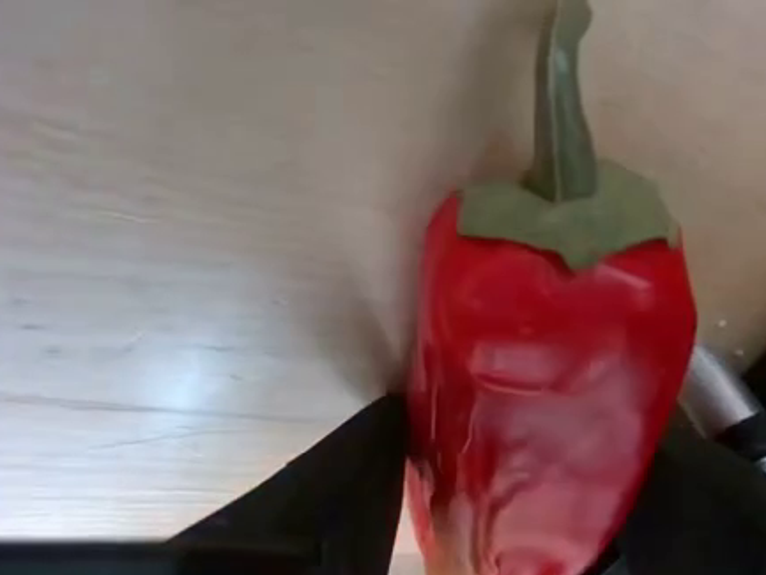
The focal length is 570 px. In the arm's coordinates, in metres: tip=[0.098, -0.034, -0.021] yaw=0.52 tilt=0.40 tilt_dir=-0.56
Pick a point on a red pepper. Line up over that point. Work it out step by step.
Red pepper: at (545, 407)
Spot straight below the gripper: (512, 416)
Offset right in the image ≈ -0.004 m
Offset up in the image ≈ 0.029 m
Image right, in the arm's axes = (cos(yaw), sin(yaw)) = (cos(0.52), sin(0.52)) = (0.868, 0.497)
Image up, in the arm's axes = (-sin(yaw), cos(yaw)) = (-0.497, 0.868)
Move = offset right × image right + offset up × image up = -0.004 × (0.868, 0.497) + 0.029 × (-0.497, 0.868) = (-0.018, 0.023) m
Target = tip + move = (0.098, -0.034) + (-0.018, 0.023) = (0.080, -0.011) m
Distance to move = √((-0.018)² + 0.023²) = 0.029 m
Lined up before the move (within 0.02 m)? 0.029 ≥ 0.02, so no
